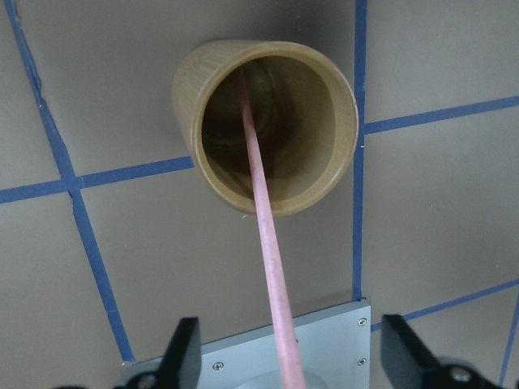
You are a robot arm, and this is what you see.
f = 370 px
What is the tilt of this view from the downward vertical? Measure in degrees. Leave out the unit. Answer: 28
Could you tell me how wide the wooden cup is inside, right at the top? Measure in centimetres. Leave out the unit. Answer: 7
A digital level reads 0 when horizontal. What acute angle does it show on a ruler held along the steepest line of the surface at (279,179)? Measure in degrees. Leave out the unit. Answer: 89
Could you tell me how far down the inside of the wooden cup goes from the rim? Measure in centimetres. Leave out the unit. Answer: 12
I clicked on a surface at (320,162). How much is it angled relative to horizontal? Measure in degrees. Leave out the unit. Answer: 86
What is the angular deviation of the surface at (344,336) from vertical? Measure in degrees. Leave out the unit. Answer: 89
